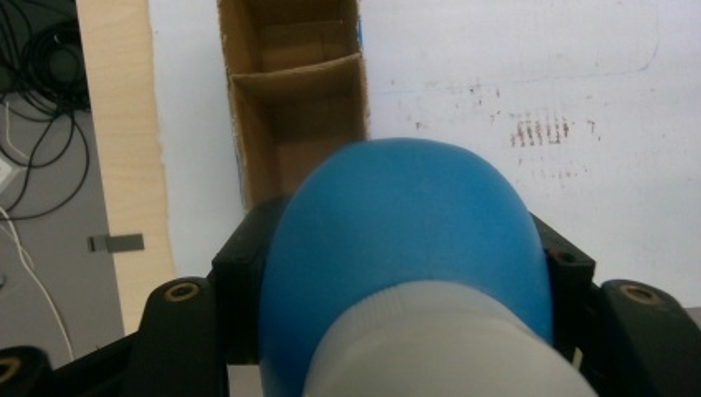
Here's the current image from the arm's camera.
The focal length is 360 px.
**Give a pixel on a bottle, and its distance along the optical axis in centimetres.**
(405, 240), 6.7 cm

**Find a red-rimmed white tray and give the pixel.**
no red-rimmed white tray in this image

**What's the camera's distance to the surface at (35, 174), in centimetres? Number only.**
104.1

